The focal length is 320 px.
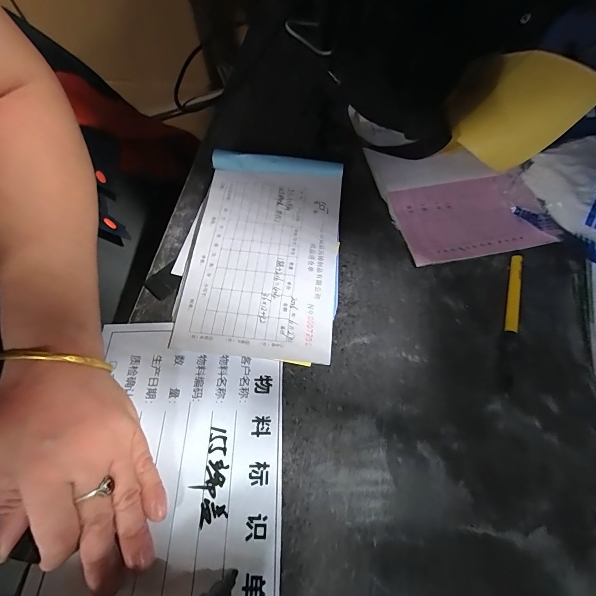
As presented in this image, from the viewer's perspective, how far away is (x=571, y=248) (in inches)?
11.87

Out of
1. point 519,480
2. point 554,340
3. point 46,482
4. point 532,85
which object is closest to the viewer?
point 46,482

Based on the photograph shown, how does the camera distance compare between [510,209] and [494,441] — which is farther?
[510,209]

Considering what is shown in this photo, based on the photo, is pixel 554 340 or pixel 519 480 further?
pixel 554 340

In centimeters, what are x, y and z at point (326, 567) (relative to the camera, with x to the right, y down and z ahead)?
(1.7, 16.4, 19.4)

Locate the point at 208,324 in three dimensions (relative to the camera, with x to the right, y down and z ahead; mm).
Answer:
(-72, 21, 259)

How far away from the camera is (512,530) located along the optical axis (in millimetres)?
202

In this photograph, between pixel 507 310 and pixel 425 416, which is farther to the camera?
pixel 507 310

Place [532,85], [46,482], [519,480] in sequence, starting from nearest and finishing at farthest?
[46,482], [519,480], [532,85]

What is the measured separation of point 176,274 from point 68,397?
12.9 cm

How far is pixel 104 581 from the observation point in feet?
0.597

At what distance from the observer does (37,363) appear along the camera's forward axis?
0.194 m

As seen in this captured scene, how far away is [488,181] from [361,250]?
160 mm

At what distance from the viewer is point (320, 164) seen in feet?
1.046

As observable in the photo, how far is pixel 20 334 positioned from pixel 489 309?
34.3 cm

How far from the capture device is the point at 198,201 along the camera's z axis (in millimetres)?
328

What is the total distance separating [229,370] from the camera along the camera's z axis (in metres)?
0.250

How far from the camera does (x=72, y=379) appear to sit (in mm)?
198

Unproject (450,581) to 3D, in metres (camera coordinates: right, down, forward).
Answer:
(0.091, 0.169, 0.190)

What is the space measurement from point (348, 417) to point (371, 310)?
0.092m

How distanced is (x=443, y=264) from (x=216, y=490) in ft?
0.864

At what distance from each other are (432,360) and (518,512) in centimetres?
10.7

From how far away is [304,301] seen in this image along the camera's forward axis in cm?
27.0
